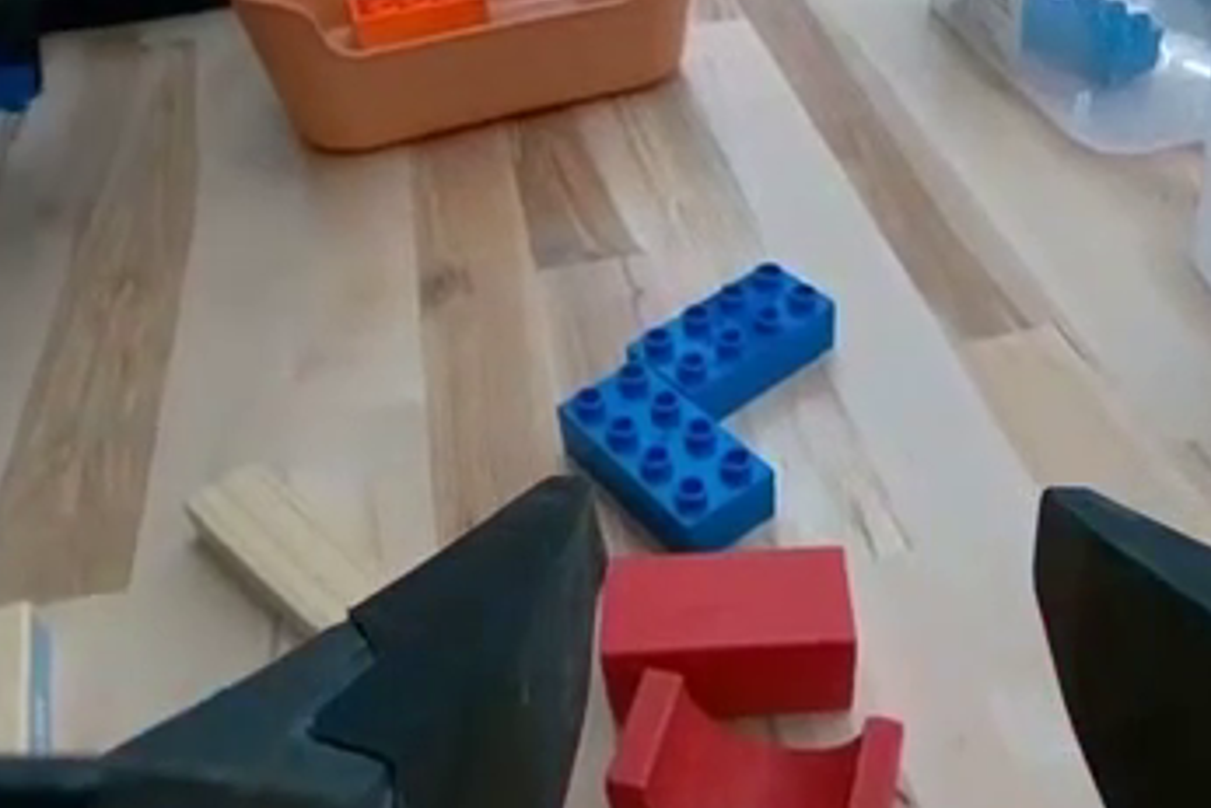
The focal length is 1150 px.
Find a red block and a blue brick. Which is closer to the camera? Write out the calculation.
Red block: at (750, 806), depth ≈ 25.6 cm
Blue brick: at (743, 341), depth ≈ 36.6 cm
Compare the depths: 25.6 < 36.6
Closer: red block
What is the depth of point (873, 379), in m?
0.38
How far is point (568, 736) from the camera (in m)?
0.10
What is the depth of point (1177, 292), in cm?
40.6
